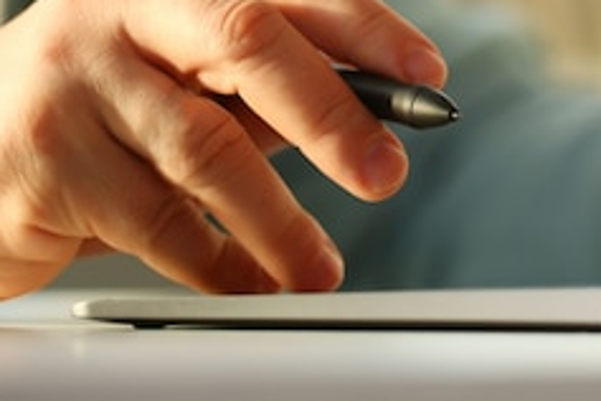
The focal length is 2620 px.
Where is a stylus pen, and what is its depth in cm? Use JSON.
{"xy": [401, 100], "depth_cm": 73.1}
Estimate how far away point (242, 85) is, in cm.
71.6
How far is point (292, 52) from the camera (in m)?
0.720
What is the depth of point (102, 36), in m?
0.708
